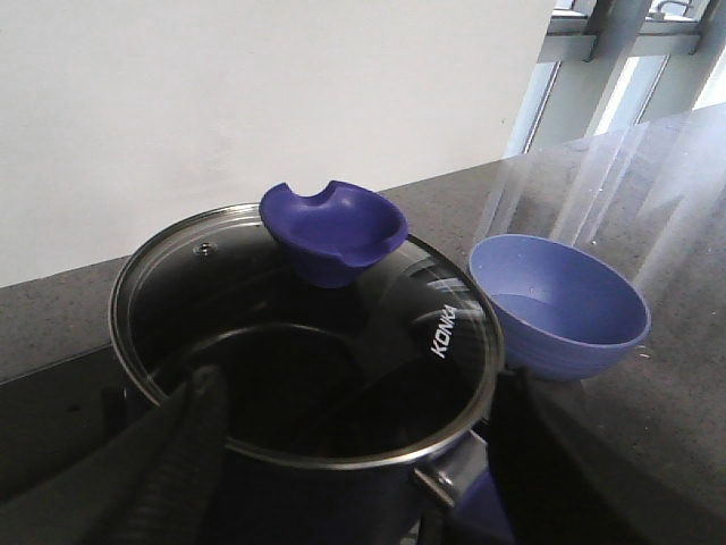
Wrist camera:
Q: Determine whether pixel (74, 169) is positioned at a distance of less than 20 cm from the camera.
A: no
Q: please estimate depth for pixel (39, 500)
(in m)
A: Looks like 0.060 m.
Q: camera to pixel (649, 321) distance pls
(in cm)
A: I'd say 42.7 cm.
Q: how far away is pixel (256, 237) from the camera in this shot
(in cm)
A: Depth: 29.0 cm.
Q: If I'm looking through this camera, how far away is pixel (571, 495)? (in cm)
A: 8.7 cm, roughly.
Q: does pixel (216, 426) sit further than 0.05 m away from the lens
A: yes
